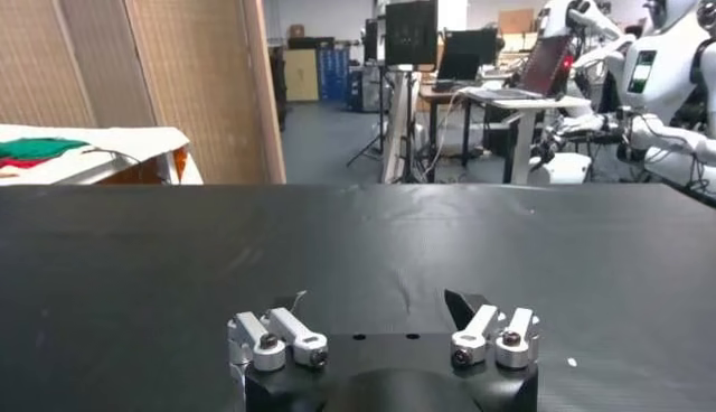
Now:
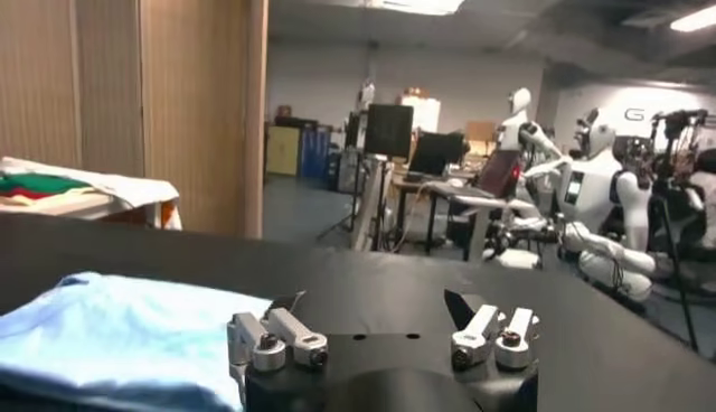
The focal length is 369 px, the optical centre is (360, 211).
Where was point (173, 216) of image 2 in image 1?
[188, 164]
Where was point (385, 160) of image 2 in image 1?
[410, 70]
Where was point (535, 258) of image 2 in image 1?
[586, 161]
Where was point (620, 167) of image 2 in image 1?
[707, 36]
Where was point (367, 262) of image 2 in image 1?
[399, 197]
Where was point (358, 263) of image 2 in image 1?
[388, 200]
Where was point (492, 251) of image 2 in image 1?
[539, 159]
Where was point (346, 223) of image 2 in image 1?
[375, 145]
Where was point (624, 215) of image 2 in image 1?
[709, 98]
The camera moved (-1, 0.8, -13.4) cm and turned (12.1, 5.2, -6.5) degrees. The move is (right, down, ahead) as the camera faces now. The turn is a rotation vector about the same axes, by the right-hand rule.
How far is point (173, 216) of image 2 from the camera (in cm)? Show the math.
Match in image 1: (188, 164)
Lens distortion: small
Corrected for the turn = (188, 164) rotated by (-12.1, -5.2, 6.5) degrees = (150, 220)
Disparity in x = 150 - 173 = -23 px
Pixels from centre = 150 - 360 = -210 px
Depth = (focal length * move right - pixels from centre * move ahead) / disparity = (369 * (-1) - (-210) * (-13.4)) / (-23) = (-369 - 2814) / (-23) = -3183 / (-23) = 138.4 cm
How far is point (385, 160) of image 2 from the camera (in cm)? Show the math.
Match in image 1: (410, 70)
Lens distortion: small
Corrected for the turn = (410, 70) rotated by (-12.1, -5.2, 6.5) degrees = (385, 159)
Disparity in y = 159 - 160 = -1 px, too small to triangulate
Depth: about 257.1 cm
